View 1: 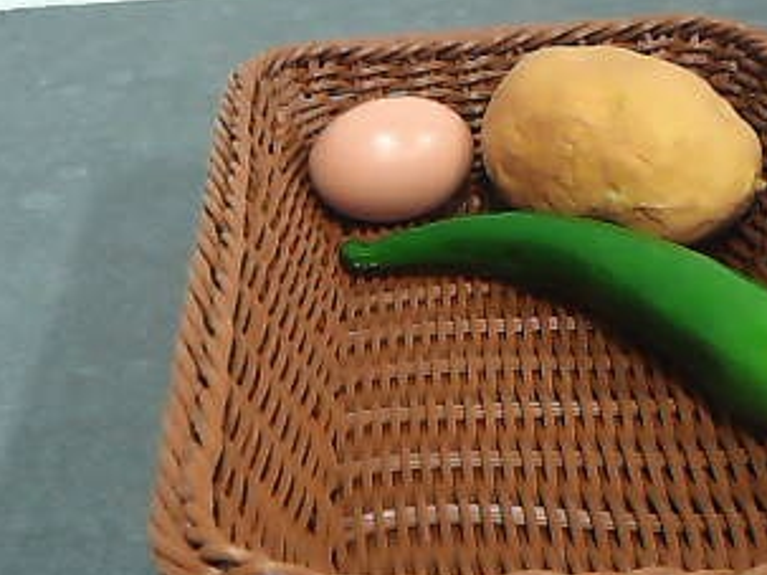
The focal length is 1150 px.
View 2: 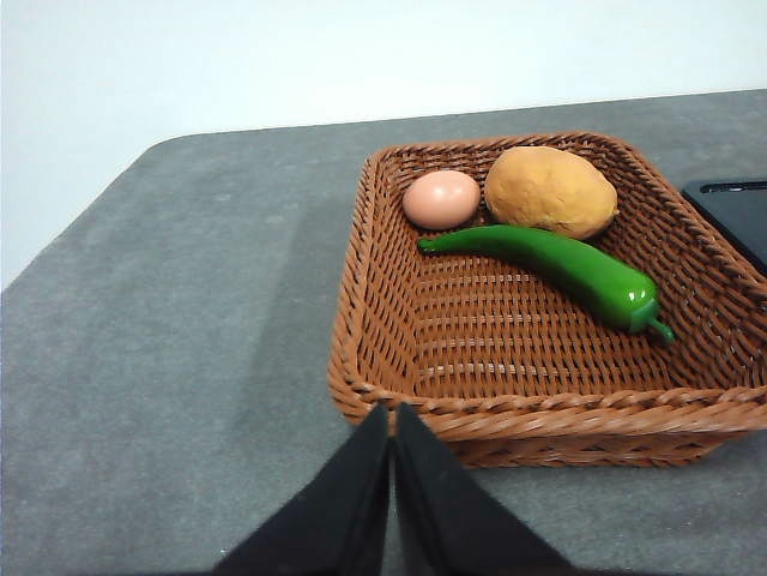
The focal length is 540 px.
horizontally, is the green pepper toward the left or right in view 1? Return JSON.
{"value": "right"}
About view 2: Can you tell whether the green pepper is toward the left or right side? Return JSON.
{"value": "right"}
